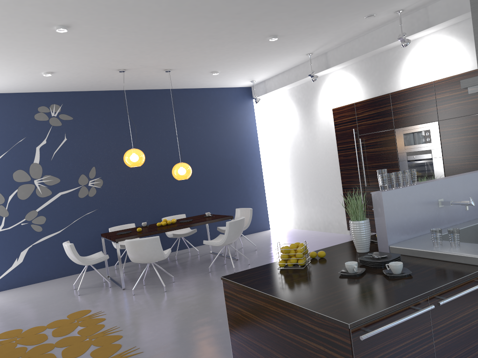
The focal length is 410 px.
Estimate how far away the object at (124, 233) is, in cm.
683.4
